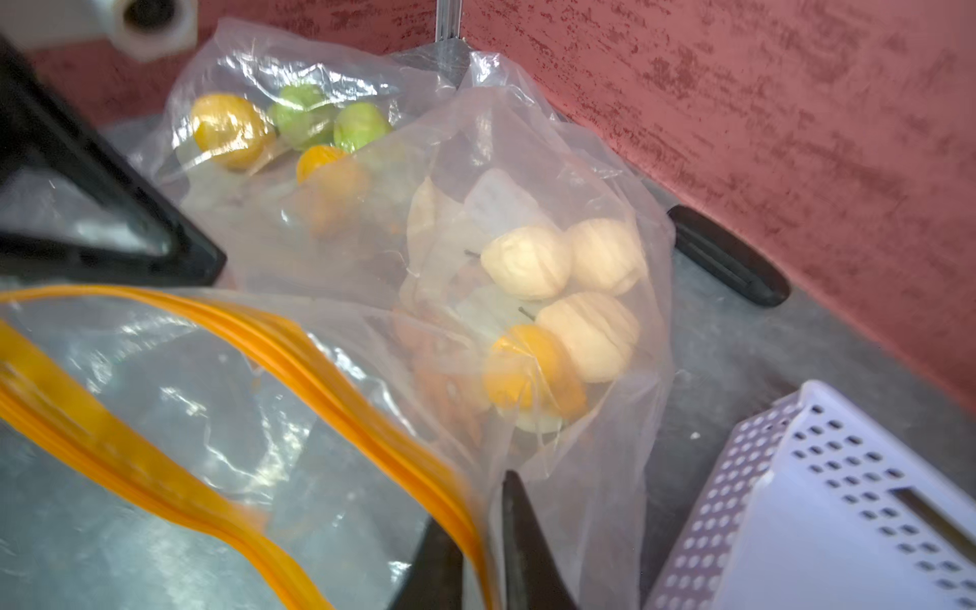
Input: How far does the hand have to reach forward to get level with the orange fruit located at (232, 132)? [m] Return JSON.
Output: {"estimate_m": 0.324}
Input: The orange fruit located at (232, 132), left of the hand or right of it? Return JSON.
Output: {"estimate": "left"}
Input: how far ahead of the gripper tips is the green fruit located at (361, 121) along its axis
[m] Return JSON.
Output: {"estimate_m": 0.350}
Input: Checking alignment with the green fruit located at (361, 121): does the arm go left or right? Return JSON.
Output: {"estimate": "left"}
